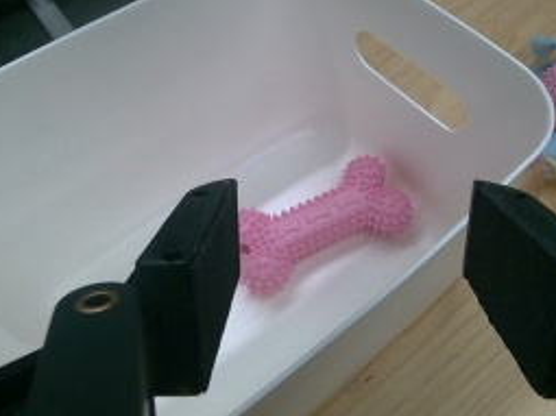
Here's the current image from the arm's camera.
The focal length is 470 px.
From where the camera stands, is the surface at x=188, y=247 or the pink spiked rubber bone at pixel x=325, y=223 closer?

The surface at x=188, y=247.

